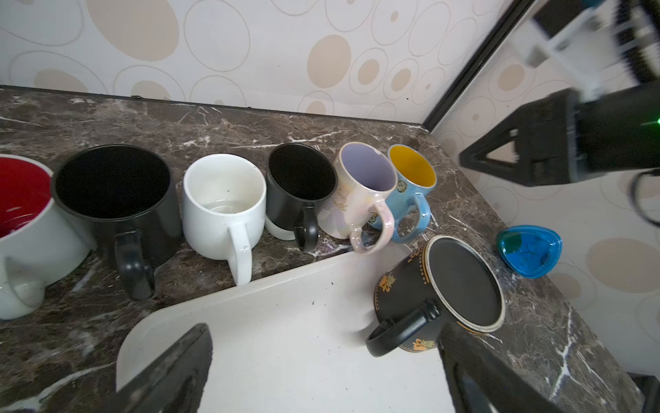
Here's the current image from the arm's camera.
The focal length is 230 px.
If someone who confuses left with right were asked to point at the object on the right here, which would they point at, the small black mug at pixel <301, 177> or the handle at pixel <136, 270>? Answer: The handle.
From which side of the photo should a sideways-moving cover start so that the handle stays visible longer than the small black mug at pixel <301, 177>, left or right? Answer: Right.
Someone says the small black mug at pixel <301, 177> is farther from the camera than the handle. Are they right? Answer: Yes.
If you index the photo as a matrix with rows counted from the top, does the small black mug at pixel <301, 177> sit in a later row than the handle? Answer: No.
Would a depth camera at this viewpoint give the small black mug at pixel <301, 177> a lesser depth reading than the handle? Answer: No.
